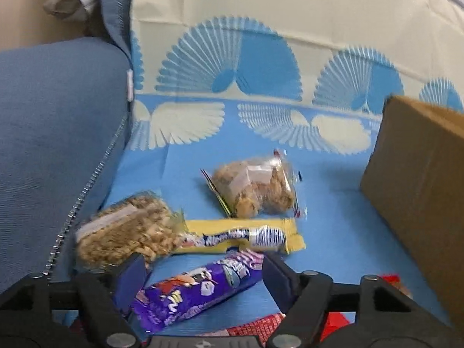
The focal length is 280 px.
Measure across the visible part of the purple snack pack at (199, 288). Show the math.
Actual size ≈ 2.5 cm
Endpoints: (192, 270), (208, 308)
Apparent size = √((208 − 192)² + (308 − 270)²) = 41 px
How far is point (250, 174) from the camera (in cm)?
25.7
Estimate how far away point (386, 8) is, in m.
0.442
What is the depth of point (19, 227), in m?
0.123
